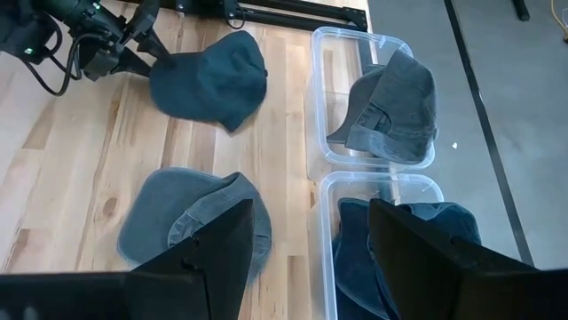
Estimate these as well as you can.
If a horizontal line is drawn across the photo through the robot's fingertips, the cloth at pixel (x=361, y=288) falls below it.
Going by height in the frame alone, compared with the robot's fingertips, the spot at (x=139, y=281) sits lower.
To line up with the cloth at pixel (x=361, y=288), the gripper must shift right.
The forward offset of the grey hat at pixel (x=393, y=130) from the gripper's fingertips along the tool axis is 38 cm.
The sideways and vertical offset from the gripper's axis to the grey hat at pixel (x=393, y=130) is 17 cm right and 7 cm down.
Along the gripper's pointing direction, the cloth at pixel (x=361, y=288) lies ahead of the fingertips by 23 cm.
